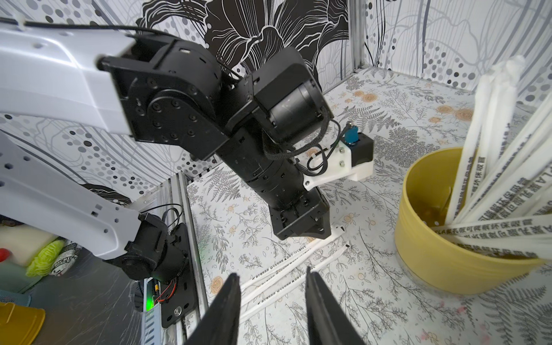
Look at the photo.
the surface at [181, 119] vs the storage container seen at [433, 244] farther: The storage container seen at [433, 244].
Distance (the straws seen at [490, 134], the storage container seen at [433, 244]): 12 centimetres.
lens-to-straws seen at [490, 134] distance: 19 centimetres.
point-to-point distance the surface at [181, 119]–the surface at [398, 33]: 67 centimetres.
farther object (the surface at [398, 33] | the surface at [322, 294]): The surface at [398, 33].
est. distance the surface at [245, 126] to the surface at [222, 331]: 15 centimetres.
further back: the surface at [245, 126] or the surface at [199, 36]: The surface at [199, 36].
